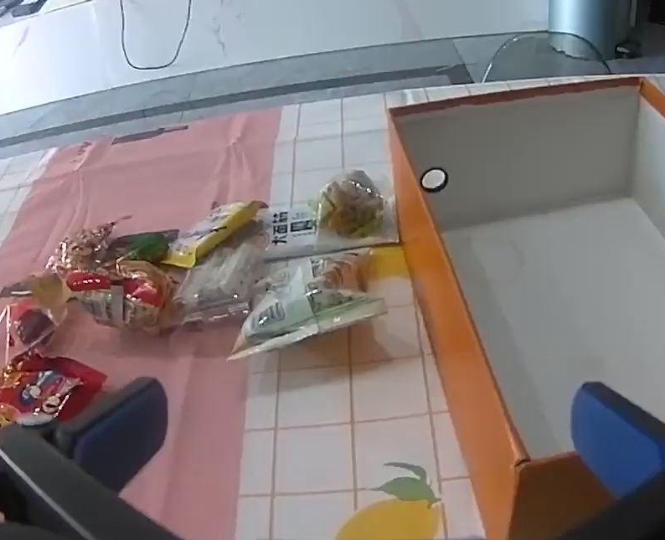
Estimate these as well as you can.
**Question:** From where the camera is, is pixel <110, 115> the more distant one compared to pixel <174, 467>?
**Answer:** yes

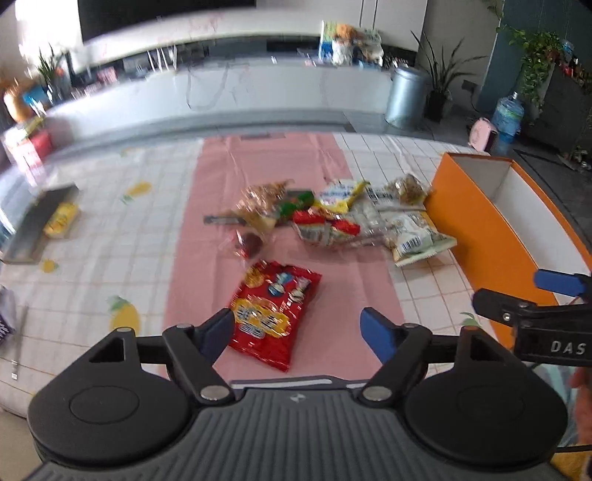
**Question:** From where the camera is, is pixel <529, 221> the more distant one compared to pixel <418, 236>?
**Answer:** yes

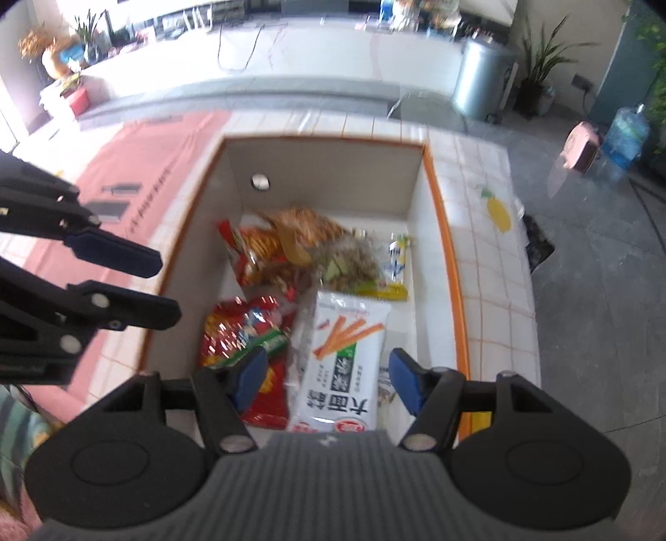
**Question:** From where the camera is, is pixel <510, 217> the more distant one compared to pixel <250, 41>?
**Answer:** no

